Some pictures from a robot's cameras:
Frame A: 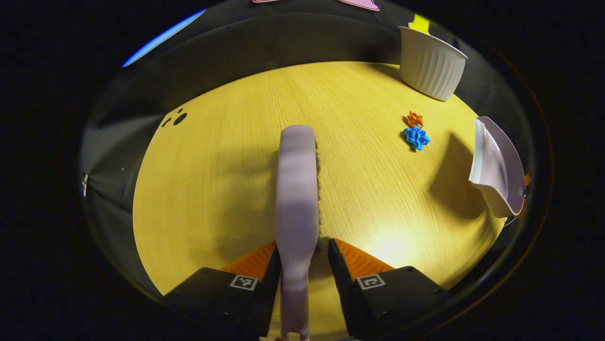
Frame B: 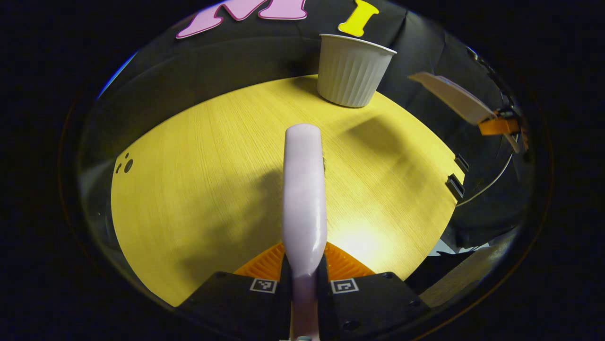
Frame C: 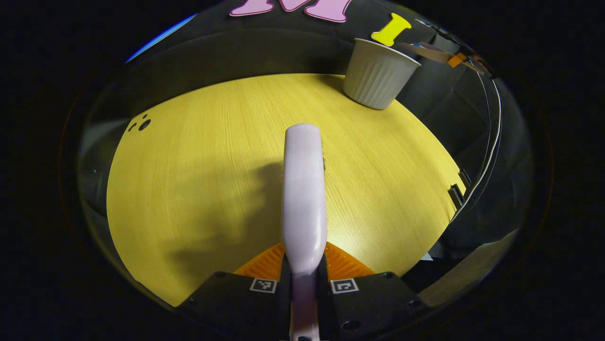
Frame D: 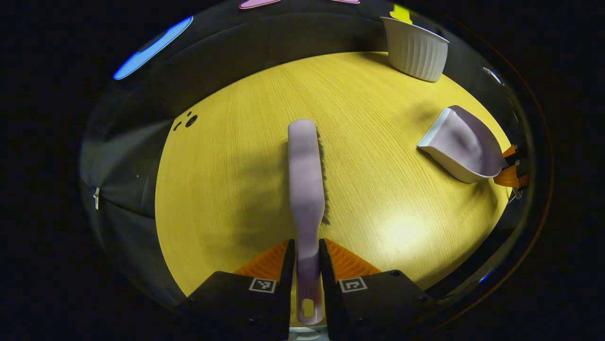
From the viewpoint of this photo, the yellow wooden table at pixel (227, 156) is 23.9 centimetres away.
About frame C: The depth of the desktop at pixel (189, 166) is 19.0 centimetres.
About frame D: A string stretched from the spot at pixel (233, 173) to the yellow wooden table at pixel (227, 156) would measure 4.4 centimetres.
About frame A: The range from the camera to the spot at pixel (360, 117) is 21.2 centimetres.
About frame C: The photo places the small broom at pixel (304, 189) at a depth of 11.4 centimetres.
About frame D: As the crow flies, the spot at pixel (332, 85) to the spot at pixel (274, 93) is 12.6 centimetres.
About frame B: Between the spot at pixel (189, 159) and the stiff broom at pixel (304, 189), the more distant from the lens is the spot at pixel (189, 159).
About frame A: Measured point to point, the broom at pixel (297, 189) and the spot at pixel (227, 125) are 19.5 centimetres apart.
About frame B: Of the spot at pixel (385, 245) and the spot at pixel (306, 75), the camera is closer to the spot at pixel (385, 245).
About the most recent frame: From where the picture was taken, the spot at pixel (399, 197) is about 17.2 centimetres away.
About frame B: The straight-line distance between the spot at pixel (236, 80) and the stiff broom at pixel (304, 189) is 39.5 centimetres.
